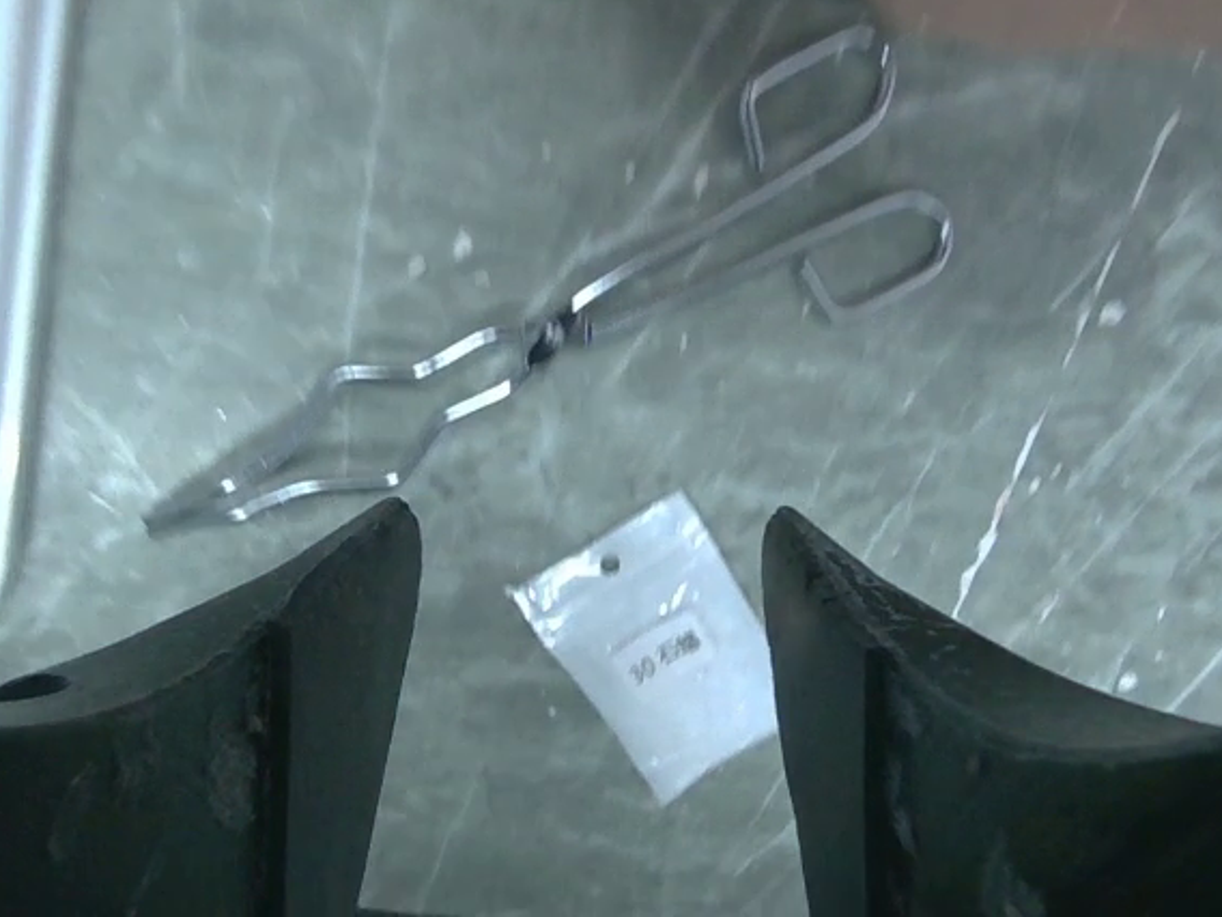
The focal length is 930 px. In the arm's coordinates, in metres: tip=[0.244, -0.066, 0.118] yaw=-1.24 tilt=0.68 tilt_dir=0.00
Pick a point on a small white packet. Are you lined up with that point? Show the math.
Small white packet: at (640, 614)
Spot straight below the gripper: (503, 368)
Error right in the picture ~ 0.040 m
Error up in the picture ~ -0.078 m
Picture right, in the arm's axes = (cos(yaw), sin(yaw)) = (cos(-1.24), sin(-1.24)) = (0.325, -0.946)
Picture up, in the arm's axes = (-sin(yaw), cos(yaw)) = (0.946, 0.325)
Move = error right * picture right + error up * picture up = 0.040 * (0.325, -0.946) + (-0.078) * (0.946, 0.325) = (-0.061, -0.063) m
Goal = tip + move = (0.244, -0.066) + (-0.061, -0.063) = (0.183, -0.129) m
Distance to move = sqrt((-0.061)**2 + (-0.063)**2) = 0.088 m
Lined up (within 0.02 m)? 0.088 >= 0.02, so no
